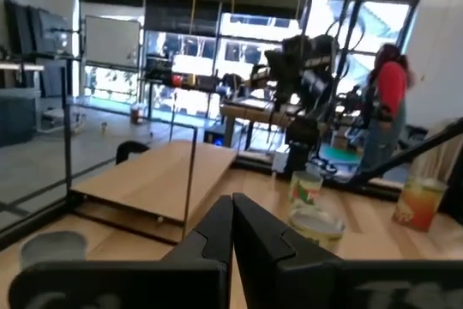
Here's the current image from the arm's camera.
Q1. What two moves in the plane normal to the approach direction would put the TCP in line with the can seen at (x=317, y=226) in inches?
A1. Right: 4.7 in, then down: 5.1 in.

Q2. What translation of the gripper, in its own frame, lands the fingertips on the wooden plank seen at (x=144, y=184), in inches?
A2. Left: 4.7 in, then down: 6.2 in, then forward: 13.8 in.

